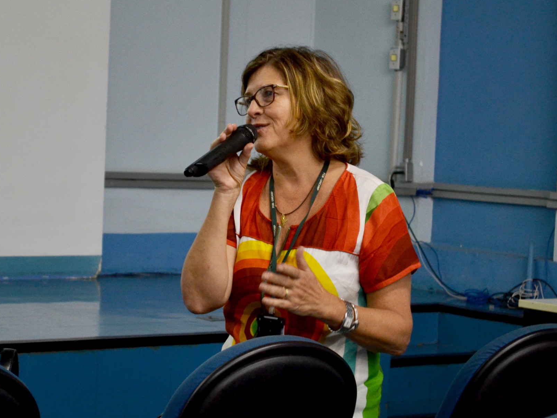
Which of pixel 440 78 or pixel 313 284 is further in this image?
pixel 440 78

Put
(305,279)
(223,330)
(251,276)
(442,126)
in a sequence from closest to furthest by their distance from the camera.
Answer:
1. (305,279)
2. (251,276)
3. (223,330)
4. (442,126)

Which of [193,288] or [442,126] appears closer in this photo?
[193,288]

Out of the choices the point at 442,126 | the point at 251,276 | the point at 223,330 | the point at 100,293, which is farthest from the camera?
the point at 442,126

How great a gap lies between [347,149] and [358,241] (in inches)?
13.2

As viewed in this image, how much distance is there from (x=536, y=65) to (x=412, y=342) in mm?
1832

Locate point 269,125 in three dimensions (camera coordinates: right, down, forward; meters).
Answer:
(-0.02, -0.18, 3.25)

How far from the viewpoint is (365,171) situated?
330 centimetres

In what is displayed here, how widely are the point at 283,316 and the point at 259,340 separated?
1.12 metres

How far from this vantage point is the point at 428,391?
25.8ft

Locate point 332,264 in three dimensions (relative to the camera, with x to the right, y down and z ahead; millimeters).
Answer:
(113, 117, 3117)

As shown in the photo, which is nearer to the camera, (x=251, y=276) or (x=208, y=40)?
(x=251, y=276)

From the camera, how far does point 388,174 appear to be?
1072 cm

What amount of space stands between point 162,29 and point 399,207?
762 centimetres

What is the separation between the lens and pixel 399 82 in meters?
10.4

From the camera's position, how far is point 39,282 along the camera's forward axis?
852 cm

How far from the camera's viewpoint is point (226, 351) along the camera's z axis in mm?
1958

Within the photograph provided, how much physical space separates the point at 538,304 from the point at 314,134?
1.74m

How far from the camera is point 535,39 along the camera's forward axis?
8.97 m

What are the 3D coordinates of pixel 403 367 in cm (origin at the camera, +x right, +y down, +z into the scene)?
(65, 82, 771)

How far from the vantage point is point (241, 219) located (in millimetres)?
3345

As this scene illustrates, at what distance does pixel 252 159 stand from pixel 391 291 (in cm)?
72

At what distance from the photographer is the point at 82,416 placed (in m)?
5.66
